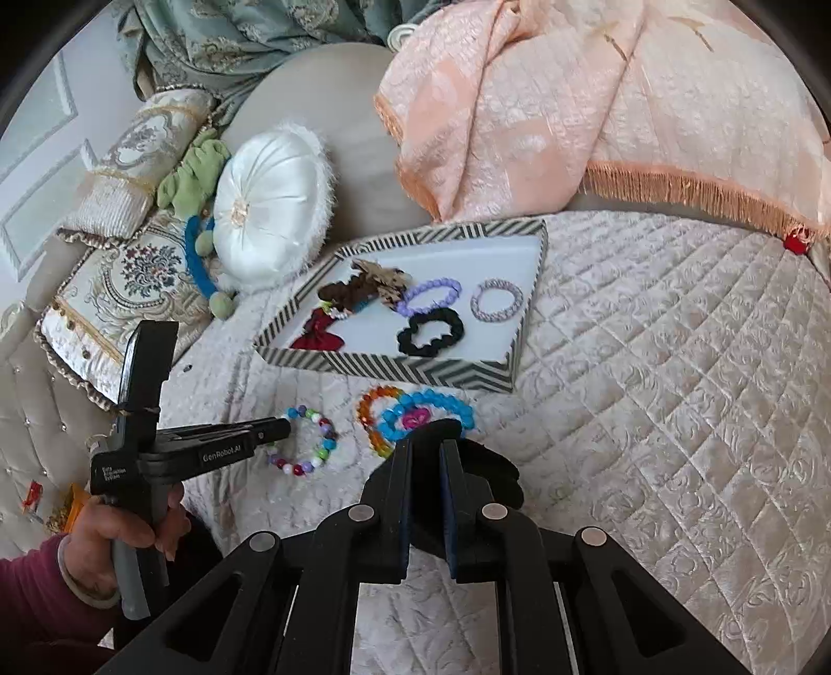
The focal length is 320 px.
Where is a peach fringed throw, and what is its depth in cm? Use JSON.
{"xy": [512, 106], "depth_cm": 33.2}
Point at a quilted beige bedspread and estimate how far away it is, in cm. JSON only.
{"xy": [668, 413], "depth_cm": 16.9}
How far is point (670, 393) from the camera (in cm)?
17.7
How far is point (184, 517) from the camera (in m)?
0.17
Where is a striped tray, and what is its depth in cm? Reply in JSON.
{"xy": [492, 343], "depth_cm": 27.3}
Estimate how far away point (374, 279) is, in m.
0.39
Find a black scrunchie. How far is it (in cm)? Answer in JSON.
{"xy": [445, 315], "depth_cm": 30.9}
